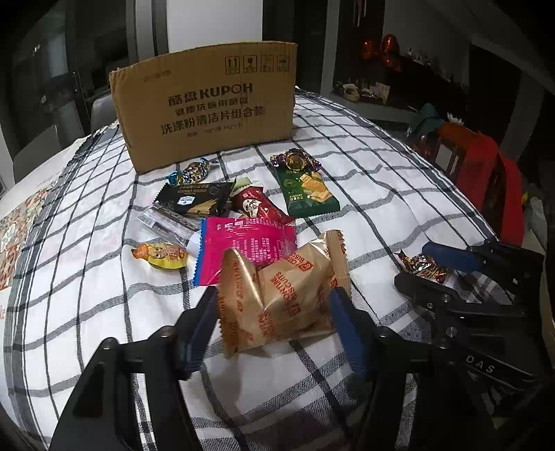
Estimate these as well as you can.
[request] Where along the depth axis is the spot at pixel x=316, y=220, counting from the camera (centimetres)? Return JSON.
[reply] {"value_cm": 19}
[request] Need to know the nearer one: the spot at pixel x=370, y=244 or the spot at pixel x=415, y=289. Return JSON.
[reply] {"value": "spot at pixel x=415, y=289"}
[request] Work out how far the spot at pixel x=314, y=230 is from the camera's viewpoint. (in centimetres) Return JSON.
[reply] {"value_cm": 18}
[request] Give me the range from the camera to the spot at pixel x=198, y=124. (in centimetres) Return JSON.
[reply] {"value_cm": 23}
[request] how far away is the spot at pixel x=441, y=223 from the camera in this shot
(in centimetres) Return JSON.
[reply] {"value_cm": 20}
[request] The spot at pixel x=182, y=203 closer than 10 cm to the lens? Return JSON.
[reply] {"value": false}
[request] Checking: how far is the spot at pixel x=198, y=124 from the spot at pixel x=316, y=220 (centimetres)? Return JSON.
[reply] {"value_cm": 19}
